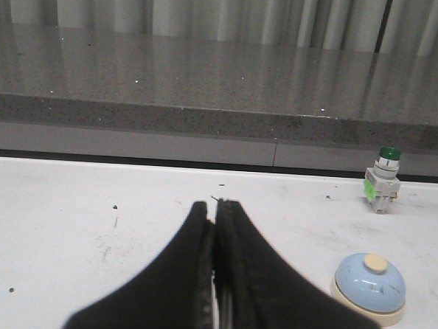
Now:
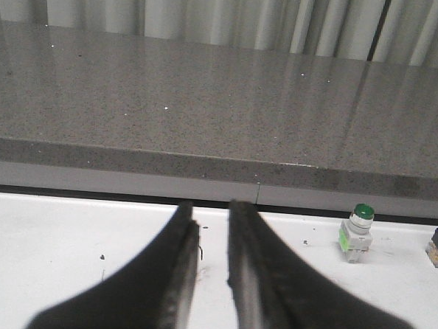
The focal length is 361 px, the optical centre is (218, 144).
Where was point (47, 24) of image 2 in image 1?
[57, 26]
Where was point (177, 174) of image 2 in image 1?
[190, 131]
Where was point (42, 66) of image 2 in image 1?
[52, 50]
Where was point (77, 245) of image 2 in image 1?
[88, 197]
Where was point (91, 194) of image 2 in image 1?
[102, 158]
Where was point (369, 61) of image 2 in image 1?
[376, 53]
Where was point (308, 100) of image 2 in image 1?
[320, 75]
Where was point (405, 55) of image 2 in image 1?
[412, 47]
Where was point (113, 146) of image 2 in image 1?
[124, 101]
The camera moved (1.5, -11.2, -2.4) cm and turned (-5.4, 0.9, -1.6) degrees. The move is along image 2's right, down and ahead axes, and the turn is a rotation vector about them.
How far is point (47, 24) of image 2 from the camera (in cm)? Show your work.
Same point in image 1: (57, 26)
Lens distortion: small
Corrected for the turn = (57, 26) rotated by (5.4, -0.9, 1.6) degrees = (48, -19)
Shift in y = -19 - 24 = -43 px
Pixels from centre = -19 - 144 = -163 px
Depth = (focal length × move down - pixels from centre × move ahead) / shift = (361 × (-11.2) - (-163) × (-2.4)) / (-43) = (-4043.2 - 391.2) / (-43) = -4434.4 / (-43) = 103.1 cm
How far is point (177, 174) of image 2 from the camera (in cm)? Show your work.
Same point in image 1: (190, 131)
Lens distortion: small
Corrected for the turn = (190, 131) rotated by (5.4, -0.9, 1.6) degrees = (185, 96)
Shift in y = 96 - 174 = -78 px
Pixels from centre = 96 - 144 = -48 px
Depth = (focal length × move down - pixels from centre × move ahead) / shift = (361 × (-11.2) - (-48) × (-2.4)) / (-78) = (-4043.2 - 115.2) / (-78) = -4158.4 / (-78) = 53.3 cm
